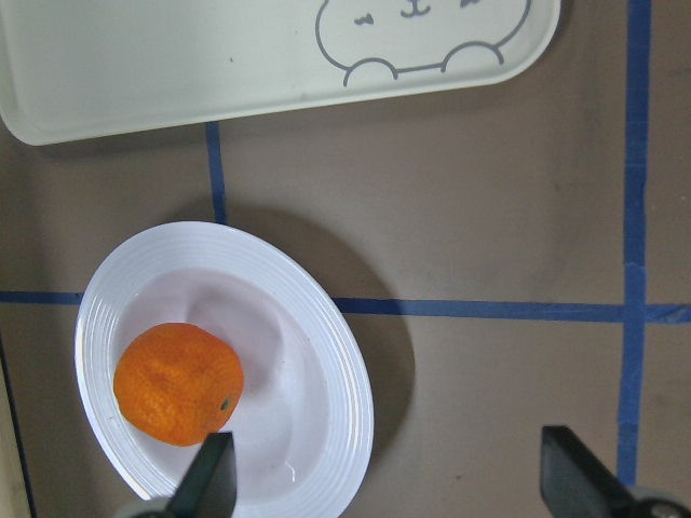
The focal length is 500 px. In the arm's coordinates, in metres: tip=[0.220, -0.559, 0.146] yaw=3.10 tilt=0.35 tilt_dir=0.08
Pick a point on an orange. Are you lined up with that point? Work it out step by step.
Orange: pixel (178, 380)
Spot straight below the gripper: (452, 326)
Error right in the picture ≈ -0.140 m
Error up in the picture ≈ -0.023 m
Picture right, in the arm's axes = (cos(yaw), sin(yaw)) = (cos(3.10), sin(3.10)) = (-0.999, 0.042)
Picture up, in the arm's axes = (-sin(yaw), cos(yaw)) = (-0.042, -0.999)
Move = error right * picture right + error up * picture up = -0.140 * (-0.999, 0.042) + (-0.023) * (-0.042, -0.999) = (0.141, 0.017) m
Target = tip + move = (0.220, -0.559) + (0.141, 0.017) = (0.361, -0.542) m
Distance to move = sqrt(0.141^2 + 0.017^2) = 0.142 m
Lined up (within 0.02 m)? 0.142 >= 0.02, so no
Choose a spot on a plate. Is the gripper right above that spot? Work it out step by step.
Plate: pixel (300, 423)
Spot straight below the gripper: (452, 326)
Error right in the picture ≈ -0.098 m
Error up in the picture ≈ -0.072 m
Picture right, in the arm's axes = (cos(yaw), sin(yaw)) = (cos(3.10), sin(3.10)) = (-0.999, 0.042)
Picture up, in the arm's axes = (-sin(yaw), cos(yaw)) = (-0.042, -0.999)
Move = error right * picture right + error up * picture up = -0.098 * (-0.999, 0.042) + (-0.072) * (-0.042, -0.999) = (0.101, 0.068) m
Target = tip + move = (0.220, -0.559) + (0.101, 0.068) = (0.321, -0.491) m
Distance to move = sqrt(0.101^2 + 0.068^2) = 0.122 m
Lined up (within 0.02 m)? 0.122 >= 0.02, so no
